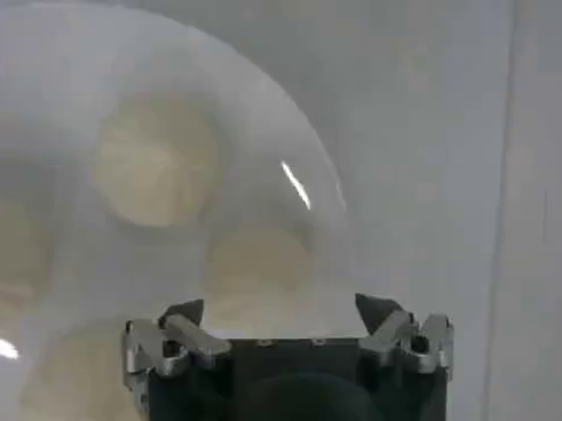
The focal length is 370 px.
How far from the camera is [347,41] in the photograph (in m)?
0.32

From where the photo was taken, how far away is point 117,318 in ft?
0.75

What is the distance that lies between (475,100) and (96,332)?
0.39 metres

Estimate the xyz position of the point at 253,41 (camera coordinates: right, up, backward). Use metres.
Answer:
(-0.021, 0.127, -0.282)

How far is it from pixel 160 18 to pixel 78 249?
0.15m

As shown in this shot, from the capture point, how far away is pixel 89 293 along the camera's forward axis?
8.74 inches

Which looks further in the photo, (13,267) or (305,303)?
(305,303)

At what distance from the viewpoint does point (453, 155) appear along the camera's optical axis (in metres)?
0.37

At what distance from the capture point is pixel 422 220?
0.34 m

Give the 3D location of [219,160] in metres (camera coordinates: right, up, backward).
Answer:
(-0.043, 0.034, -0.257)

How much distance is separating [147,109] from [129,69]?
0.03 meters

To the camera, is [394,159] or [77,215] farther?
[394,159]

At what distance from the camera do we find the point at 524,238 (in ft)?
1.31

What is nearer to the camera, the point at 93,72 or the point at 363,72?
the point at 93,72

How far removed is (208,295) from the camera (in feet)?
0.83

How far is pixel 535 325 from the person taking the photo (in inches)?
15.89

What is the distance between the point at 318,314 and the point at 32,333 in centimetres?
18.9
